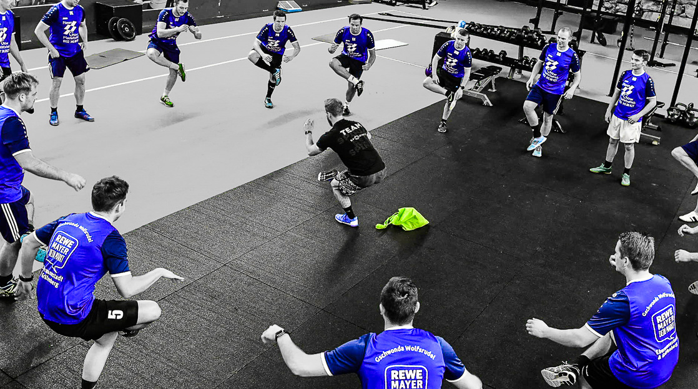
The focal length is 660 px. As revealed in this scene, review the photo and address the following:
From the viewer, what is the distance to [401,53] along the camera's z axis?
14.7 meters

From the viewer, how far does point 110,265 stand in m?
3.73

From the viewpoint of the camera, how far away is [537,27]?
14.7 meters

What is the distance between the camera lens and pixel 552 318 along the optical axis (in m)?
5.78

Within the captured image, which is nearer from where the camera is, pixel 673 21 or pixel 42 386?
pixel 42 386

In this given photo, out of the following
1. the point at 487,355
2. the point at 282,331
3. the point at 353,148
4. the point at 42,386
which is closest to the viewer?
the point at 282,331

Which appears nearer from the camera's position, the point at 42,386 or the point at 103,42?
the point at 42,386

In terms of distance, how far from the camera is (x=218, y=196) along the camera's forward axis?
24.5 feet

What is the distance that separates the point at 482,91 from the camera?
12.7 meters

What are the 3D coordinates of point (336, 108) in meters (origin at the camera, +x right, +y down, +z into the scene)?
(-0.13, -0.90, 6.89)

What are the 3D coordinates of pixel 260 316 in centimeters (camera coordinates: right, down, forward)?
(-73, 100, 540)

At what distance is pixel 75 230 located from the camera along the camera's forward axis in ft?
12.1

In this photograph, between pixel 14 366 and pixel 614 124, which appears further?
pixel 614 124

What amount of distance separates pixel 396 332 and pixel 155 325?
2784 mm

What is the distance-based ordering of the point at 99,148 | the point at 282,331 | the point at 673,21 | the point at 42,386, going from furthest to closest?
the point at 673,21, the point at 99,148, the point at 42,386, the point at 282,331

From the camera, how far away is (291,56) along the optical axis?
1061cm

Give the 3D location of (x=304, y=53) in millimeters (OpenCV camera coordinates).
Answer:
(-922, -2967, 13913)

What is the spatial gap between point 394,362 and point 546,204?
18.6 ft

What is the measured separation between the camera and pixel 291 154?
8888mm

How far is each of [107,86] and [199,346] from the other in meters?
6.89

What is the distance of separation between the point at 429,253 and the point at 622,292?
3.04m

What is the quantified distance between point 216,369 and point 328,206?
3.09 metres

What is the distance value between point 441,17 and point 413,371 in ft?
56.5
